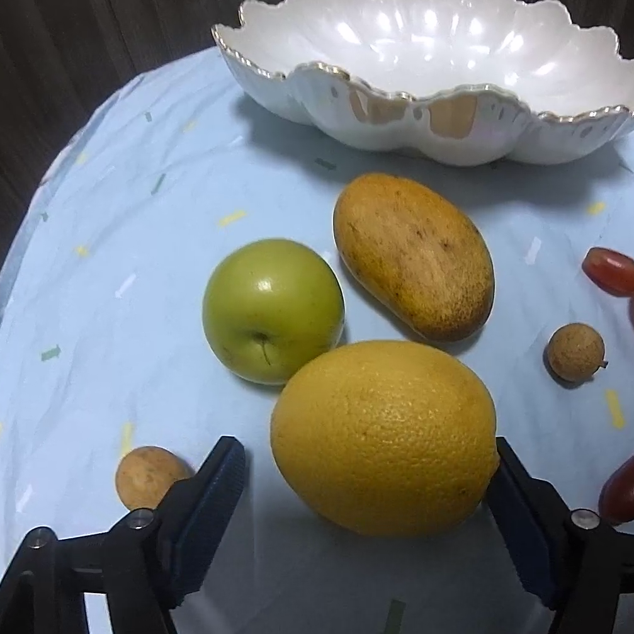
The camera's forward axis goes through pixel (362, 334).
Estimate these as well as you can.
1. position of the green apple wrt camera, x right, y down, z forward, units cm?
(-2.5, -1.2, 10.8)
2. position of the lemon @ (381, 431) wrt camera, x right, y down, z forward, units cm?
(0.4, 1.9, 7.9)
